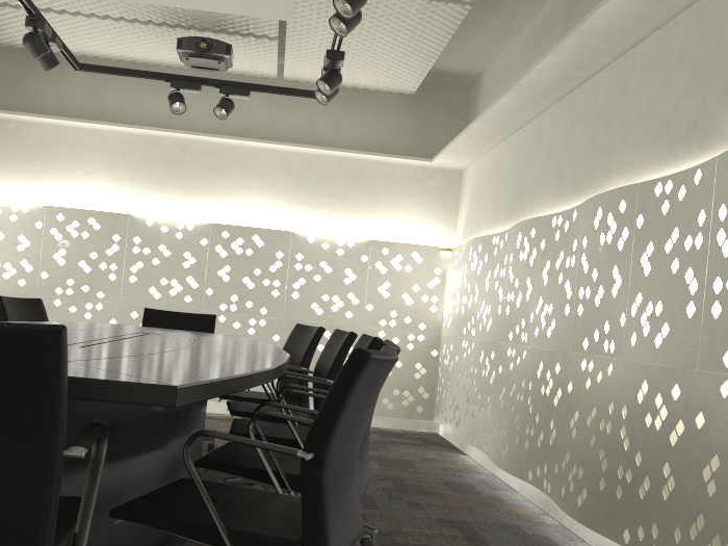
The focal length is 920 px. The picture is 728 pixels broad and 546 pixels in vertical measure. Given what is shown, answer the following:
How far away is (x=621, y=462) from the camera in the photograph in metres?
3.28

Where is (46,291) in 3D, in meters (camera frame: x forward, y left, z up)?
(6.65, 2.30, -0.14)

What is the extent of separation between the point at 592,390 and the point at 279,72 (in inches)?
165

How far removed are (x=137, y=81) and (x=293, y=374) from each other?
12.8 ft

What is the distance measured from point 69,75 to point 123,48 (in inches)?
30.1

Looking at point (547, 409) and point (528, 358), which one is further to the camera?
point (528, 358)

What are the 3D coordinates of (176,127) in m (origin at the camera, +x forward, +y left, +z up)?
(6.93, 1.41, 1.09)

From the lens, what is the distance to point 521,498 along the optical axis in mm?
4565

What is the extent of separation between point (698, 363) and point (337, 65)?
2.40m

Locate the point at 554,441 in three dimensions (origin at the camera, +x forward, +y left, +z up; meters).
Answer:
(4.04, -0.84, -0.74)

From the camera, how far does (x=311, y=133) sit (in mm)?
7031

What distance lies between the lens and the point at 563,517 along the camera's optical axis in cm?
403

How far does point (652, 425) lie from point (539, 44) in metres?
2.88

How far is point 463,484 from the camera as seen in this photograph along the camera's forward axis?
4.82m

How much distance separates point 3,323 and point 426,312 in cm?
560

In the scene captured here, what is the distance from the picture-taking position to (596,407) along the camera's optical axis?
3604mm

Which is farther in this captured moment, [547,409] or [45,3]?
[45,3]

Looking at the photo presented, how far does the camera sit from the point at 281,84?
7.02 metres

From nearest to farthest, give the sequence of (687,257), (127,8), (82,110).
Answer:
(687,257) < (127,8) < (82,110)

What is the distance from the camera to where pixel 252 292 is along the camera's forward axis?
6.81 metres

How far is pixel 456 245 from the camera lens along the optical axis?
23.3 ft

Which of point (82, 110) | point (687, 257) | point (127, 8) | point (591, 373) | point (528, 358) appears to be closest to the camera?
point (687, 257)

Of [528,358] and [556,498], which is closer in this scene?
[556,498]
